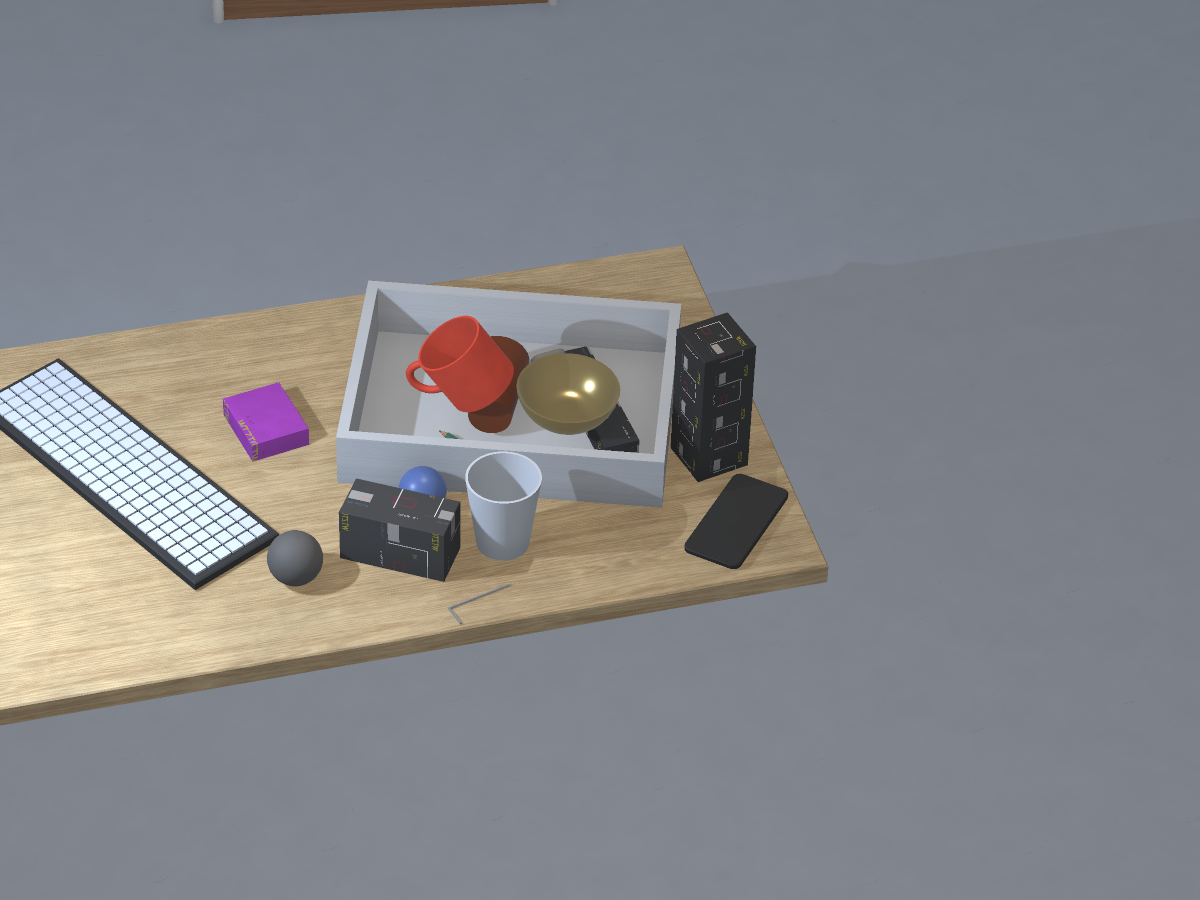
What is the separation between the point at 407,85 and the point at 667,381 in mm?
1693

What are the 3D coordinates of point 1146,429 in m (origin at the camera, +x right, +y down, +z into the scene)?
(0.820, -0.031, 5.570)

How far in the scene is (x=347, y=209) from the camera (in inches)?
232.72

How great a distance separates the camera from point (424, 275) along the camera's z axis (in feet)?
19.010

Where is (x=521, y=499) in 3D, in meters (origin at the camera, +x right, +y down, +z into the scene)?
(-0.093, 0.058, 4.386)

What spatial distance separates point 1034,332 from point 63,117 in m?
1.626

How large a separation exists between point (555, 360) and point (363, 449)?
27.4 cm

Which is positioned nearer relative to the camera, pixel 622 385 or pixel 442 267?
pixel 622 385

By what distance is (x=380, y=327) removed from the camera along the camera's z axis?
4.761 metres

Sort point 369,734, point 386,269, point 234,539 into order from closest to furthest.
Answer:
point 234,539 < point 369,734 < point 386,269

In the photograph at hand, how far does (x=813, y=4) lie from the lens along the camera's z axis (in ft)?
20.859

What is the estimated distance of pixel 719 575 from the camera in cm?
445.3

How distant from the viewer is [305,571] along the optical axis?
4.382m

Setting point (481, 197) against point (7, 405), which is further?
point (481, 197)

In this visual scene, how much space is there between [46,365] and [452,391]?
538 mm

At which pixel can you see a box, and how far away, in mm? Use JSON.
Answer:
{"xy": [265, 421], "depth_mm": 4593}

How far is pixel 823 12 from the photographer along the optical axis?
6.341 m

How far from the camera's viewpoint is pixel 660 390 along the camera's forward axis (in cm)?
469.4
